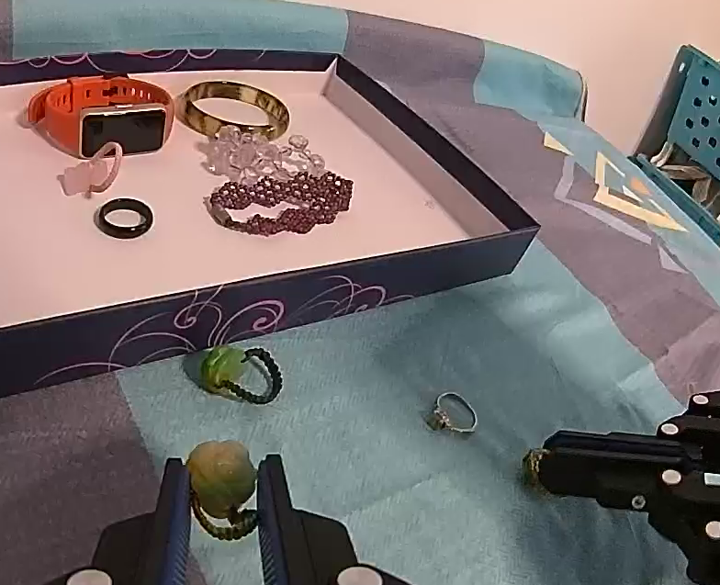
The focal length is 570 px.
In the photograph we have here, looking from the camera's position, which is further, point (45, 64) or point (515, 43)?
point (515, 43)

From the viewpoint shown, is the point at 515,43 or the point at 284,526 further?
the point at 515,43

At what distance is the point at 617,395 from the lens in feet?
0.827

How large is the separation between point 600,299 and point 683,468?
0.155 metres

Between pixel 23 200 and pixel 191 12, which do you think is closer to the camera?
pixel 23 200

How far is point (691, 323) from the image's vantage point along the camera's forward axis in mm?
339

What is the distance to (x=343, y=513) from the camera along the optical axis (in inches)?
6.32

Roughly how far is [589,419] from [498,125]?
0.286 m

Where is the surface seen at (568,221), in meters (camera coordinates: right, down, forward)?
(0.143, -0.048, 0.366)

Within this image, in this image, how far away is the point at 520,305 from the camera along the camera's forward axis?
0.273 metres

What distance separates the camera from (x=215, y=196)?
24.0cm

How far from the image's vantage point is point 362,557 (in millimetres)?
152

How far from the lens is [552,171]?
0.424 m

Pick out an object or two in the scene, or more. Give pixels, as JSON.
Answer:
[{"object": "pale green-yellow bead ring", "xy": [219, 479]}]

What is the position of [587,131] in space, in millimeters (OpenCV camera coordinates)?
(254, -172, 564)

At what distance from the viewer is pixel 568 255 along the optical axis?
331 millimetres

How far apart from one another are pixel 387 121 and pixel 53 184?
7.90 inches

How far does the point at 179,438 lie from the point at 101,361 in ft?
0.110
